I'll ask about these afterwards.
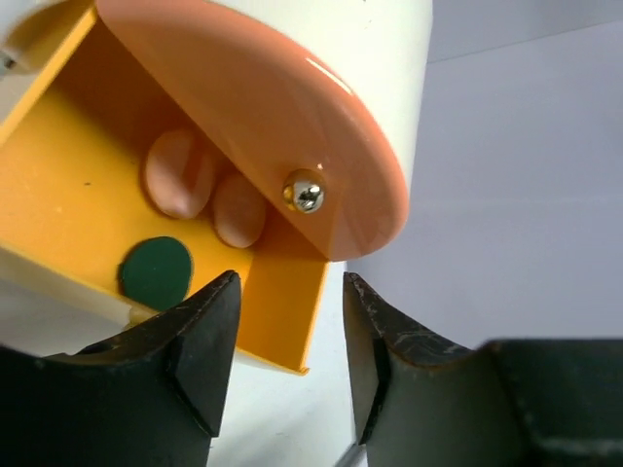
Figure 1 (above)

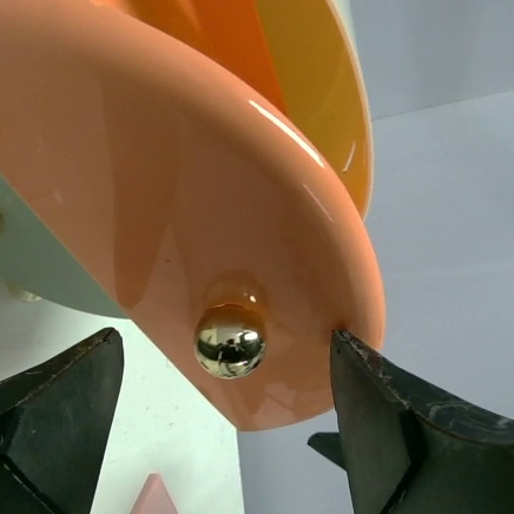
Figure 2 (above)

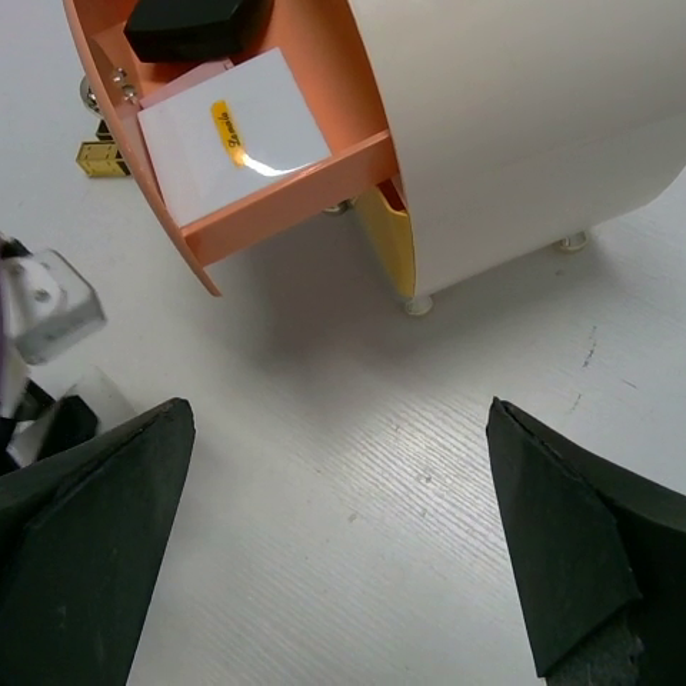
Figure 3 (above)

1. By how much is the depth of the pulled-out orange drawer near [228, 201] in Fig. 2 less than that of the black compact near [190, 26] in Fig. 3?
16.0cm
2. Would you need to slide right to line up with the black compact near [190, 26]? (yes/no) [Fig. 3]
no
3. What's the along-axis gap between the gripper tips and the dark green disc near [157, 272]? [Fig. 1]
5.1cm
